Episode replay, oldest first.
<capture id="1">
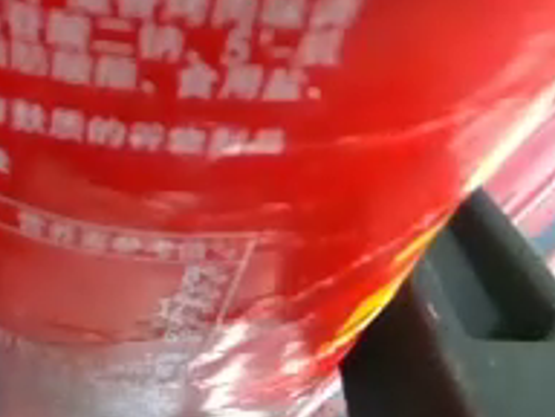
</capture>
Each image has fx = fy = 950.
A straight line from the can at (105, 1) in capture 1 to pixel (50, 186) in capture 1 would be 0.6 in long.
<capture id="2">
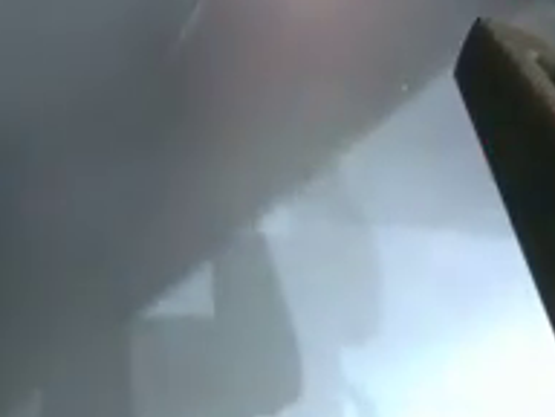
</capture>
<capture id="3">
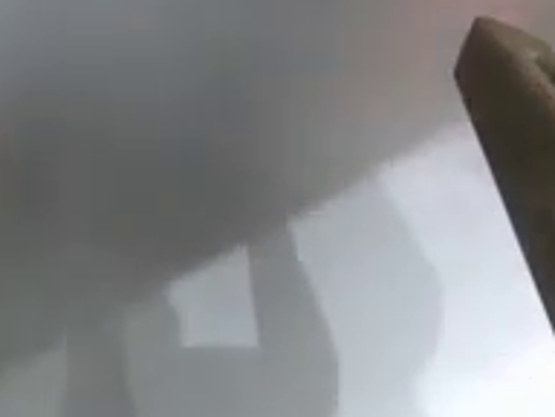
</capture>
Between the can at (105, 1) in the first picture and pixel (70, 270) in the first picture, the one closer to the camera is the can at (105, 1) in the first picture.
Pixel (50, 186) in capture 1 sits 2.1 in from the camera.
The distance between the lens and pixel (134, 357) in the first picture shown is 2.9 in.
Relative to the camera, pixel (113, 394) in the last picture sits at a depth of 9.9 in.
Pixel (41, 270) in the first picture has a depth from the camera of 2.5 in.
